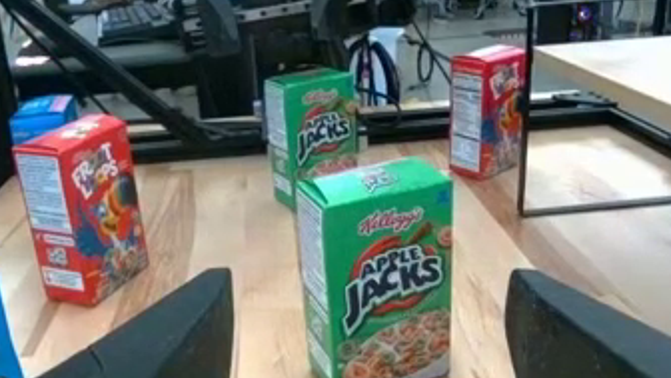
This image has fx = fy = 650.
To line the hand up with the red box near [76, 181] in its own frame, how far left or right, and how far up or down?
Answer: 0.173 m left, 0.093 m down.
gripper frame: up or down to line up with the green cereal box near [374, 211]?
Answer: Down.
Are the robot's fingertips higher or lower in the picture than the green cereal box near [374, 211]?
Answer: Lower.
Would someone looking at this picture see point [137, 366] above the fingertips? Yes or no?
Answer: No.
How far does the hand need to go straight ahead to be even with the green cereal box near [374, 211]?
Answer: 0.197 m.
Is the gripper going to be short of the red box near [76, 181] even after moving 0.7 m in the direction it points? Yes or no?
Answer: No.
